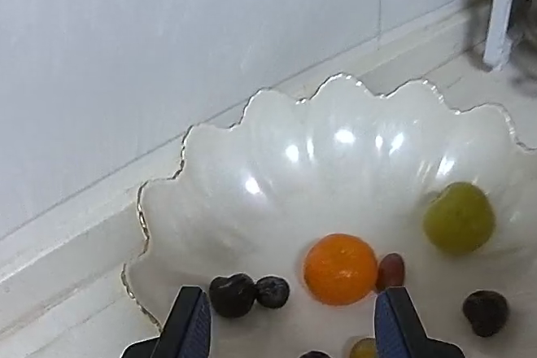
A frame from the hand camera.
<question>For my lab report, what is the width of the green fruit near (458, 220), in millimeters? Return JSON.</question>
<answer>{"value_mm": 47}</answer>
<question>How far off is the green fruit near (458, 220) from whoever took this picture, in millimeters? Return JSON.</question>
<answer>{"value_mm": 305}</answer>
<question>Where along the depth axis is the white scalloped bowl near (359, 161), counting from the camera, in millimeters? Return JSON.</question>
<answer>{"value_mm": 380}</answer>
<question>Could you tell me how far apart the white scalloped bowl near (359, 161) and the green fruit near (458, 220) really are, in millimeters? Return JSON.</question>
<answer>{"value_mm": 101}</answer>
